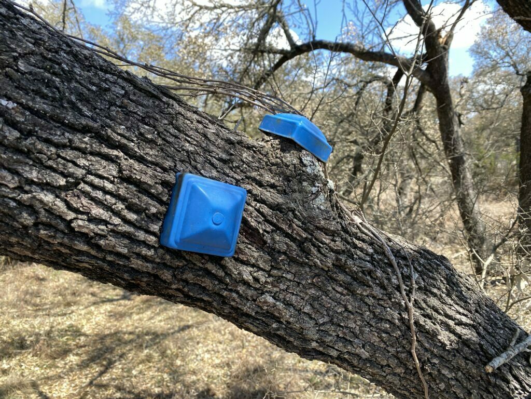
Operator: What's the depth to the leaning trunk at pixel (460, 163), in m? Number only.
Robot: 4.48
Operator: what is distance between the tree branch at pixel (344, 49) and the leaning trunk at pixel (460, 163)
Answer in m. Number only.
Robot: 1.87
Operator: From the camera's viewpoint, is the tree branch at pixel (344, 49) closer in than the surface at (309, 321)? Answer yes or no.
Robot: No.
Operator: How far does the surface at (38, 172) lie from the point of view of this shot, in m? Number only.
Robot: 1.50
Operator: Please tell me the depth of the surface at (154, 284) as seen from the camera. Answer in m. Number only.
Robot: 1.66
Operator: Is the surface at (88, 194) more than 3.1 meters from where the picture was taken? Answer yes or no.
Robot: No.
